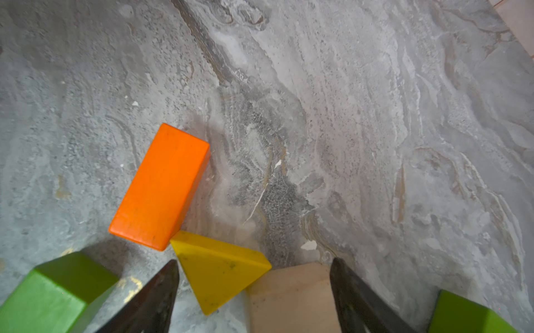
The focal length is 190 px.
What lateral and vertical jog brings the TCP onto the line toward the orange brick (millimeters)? 52 left and 32 up
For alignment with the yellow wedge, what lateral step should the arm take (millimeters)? 20 left
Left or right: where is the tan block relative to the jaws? right
